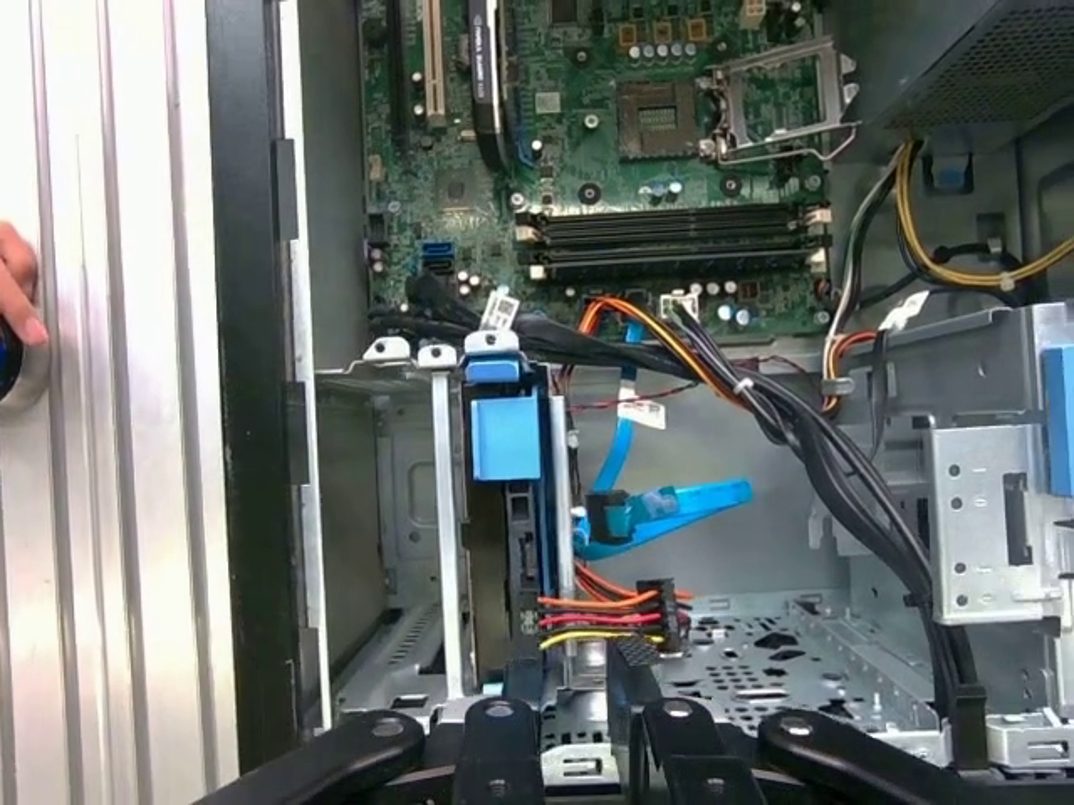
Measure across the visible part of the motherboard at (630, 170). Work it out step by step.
Actual size: about 24.3 cm
Edge pixels: (366, 170), (824, 170)
Apparent size = 824 - 366 = 458 px
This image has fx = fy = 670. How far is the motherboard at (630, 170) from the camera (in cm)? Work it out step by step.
Distance from the camera = focal length * actual size / apparent size = 670 * 24.3 / 458 = 35.5 cm
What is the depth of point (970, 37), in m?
0.24
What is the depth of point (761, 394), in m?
0.30
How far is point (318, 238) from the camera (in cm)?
27.6
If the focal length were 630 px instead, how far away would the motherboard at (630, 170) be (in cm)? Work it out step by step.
Distance from the camera = focal length * actual size / apparent size = 630 * 24.3 / 458 = 33.4 cm
